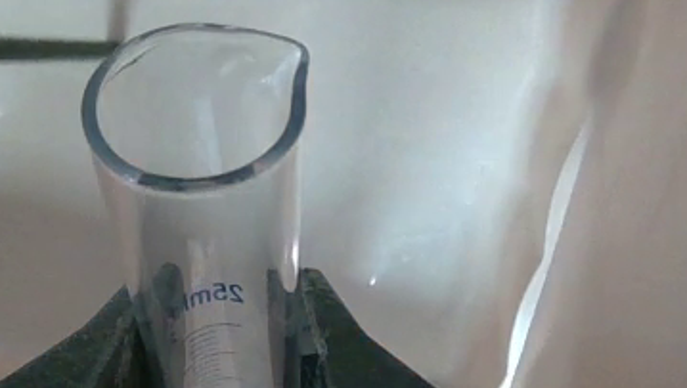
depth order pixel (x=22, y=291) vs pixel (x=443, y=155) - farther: Pixel (x=22, y=291).
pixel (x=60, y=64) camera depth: 23.4 cm.
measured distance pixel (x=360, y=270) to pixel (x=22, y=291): 11.5 cm.
